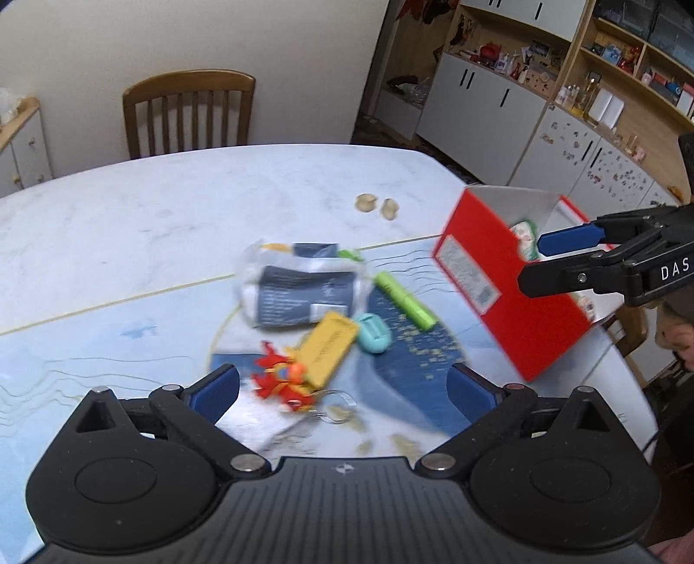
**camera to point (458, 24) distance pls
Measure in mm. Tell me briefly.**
Around 1806 mm.

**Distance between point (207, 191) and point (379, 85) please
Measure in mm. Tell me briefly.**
Straight line: 2994 mm.

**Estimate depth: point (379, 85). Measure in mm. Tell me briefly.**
Roughly 2704 mm.

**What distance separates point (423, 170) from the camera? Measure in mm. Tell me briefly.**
Close to 613 mm.

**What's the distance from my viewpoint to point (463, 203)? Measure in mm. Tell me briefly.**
347 mm.

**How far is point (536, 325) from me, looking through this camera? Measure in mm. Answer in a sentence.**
It's about 288 mm away.

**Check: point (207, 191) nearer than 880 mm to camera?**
yes

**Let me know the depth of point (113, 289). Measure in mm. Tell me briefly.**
272 mm from the camera.

